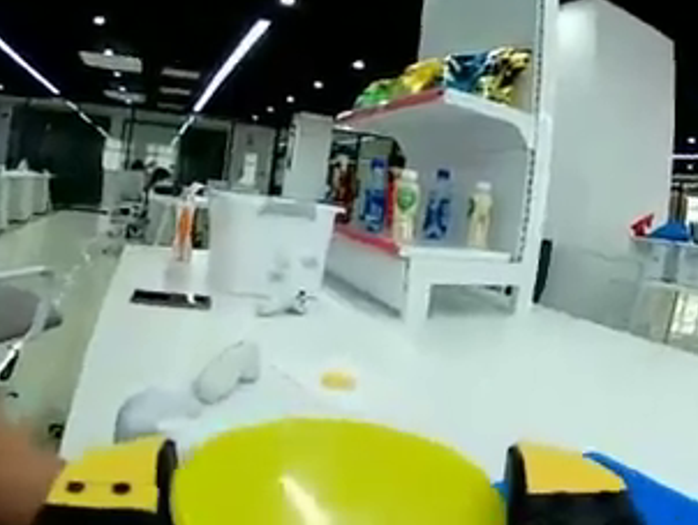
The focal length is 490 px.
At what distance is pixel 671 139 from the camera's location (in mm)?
3047

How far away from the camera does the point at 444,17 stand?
1.61 meters

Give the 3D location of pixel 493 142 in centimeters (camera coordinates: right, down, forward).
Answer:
(40.2, -32.8, 128.5)

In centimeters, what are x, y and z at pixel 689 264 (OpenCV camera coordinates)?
(182.5, 5.7, 216.9)

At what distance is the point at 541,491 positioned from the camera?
0.08m

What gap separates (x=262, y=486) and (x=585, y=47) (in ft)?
10.75

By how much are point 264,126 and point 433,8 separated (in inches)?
181.42

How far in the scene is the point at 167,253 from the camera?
157.7 centimetres

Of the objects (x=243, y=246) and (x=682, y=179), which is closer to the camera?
(x=243, y=246)

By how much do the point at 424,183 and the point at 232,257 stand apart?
2.274ft

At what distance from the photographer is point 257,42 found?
502.6cm

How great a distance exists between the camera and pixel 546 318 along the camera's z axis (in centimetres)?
124.8

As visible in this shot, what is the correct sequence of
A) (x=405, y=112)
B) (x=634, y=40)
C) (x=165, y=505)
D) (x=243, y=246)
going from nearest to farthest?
(x=165, y=505) < (x=243, y=246) < (x=405, y=112) < (x=634, y=40)

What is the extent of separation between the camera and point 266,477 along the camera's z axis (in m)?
0.09

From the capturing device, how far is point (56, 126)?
5.60m

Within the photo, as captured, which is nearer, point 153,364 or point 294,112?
point 153,364

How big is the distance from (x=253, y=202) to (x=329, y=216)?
189 mm

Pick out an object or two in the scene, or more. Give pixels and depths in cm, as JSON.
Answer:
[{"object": "white table", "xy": [694, 431], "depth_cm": 54.0}]
